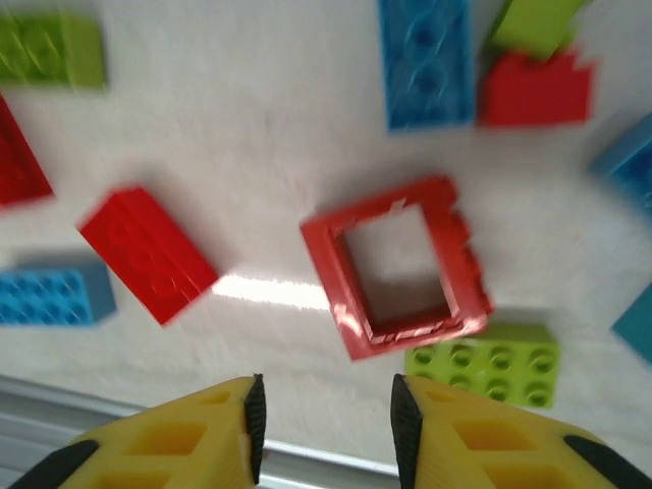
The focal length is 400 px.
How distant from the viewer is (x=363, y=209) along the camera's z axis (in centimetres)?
15.5

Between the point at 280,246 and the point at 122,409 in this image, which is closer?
the point at 280,246

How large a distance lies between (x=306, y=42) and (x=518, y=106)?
0.296 ft

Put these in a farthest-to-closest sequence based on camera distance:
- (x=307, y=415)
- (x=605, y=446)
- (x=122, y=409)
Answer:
(x=122, y=409) → (x=307, y=415) → (x=605, y=446)

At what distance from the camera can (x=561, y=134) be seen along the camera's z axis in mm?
160

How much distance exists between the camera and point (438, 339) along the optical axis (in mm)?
161

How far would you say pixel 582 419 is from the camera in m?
0.190

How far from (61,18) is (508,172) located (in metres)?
0.198

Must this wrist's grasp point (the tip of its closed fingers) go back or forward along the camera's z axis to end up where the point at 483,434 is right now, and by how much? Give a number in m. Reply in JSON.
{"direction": "back", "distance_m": 0.022}

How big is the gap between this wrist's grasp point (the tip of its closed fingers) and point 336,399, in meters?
0.130

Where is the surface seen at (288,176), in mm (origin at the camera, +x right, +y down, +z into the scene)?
(-15, -32, 187)

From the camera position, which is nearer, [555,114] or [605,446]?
[605,446]

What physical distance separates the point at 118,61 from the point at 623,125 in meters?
0.221

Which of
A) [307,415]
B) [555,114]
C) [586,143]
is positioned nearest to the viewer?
[555,114]

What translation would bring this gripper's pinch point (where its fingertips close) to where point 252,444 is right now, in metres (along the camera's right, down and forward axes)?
(-0.015, 0.005, -0.013)

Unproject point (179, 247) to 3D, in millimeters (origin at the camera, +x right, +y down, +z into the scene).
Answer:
(-68, 1, 193)

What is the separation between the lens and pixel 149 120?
19.3 centimetres

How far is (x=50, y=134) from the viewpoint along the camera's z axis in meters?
0.206

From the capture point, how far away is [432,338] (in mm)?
161

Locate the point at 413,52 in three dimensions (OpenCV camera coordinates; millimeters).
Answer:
(33, -70, 143)

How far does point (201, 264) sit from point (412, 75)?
5.02 inches

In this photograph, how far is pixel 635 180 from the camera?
0.460 ft

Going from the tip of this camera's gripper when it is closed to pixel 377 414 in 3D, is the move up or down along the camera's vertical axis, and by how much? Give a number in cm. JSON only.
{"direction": "down", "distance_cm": 5.4}

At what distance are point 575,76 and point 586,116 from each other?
1.3cm

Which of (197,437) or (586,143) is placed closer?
(197,437)

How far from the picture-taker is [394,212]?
0.503 ft

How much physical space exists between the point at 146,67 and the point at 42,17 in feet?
0.139
